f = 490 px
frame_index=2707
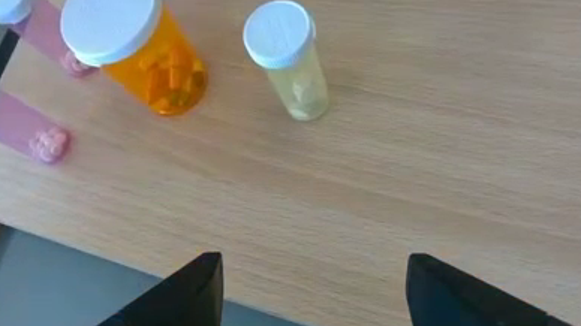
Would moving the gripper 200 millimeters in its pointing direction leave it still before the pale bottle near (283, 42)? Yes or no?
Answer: no
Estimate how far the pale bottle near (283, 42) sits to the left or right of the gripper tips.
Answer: left: 6 millimeters
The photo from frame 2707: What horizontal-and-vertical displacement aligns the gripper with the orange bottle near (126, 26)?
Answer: left: 70 millimeters, up: 50 millimeters
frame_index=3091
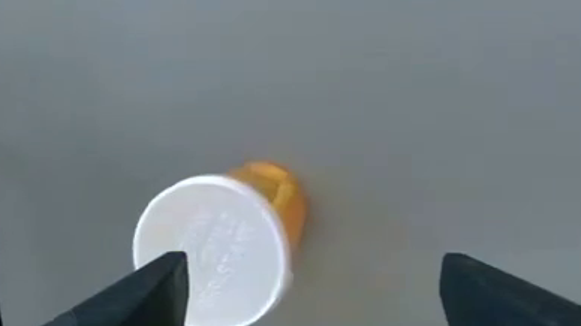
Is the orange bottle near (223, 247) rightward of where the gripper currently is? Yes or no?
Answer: no
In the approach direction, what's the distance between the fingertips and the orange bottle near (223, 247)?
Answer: approx. 27 millimeters
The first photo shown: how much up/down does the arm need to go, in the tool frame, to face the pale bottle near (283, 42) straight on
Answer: up: 45 millimeters
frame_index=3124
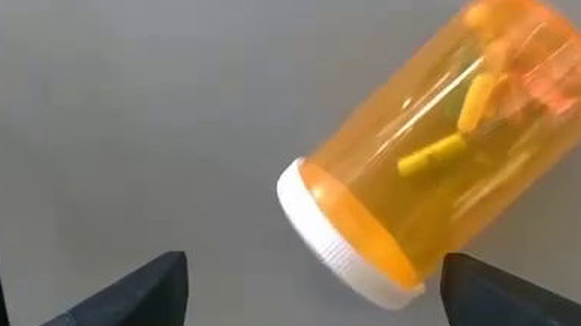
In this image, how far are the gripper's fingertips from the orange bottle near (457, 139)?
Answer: approx. 43 millimeters
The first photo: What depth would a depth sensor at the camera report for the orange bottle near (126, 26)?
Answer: approx. 197 millimeters
